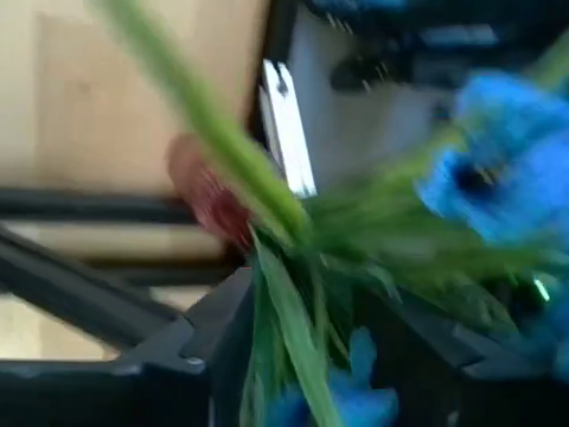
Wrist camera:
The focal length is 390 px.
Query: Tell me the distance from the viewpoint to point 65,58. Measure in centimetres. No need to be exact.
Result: Around 24 centimetres
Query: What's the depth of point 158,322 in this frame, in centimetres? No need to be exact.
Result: Around 15 centimetres
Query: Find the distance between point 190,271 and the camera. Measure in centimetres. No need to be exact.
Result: Around 32 centimetres
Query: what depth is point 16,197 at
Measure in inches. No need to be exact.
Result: Around 9 inches
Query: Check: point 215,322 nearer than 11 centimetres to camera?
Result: Yes
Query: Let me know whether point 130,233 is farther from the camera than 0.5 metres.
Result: No
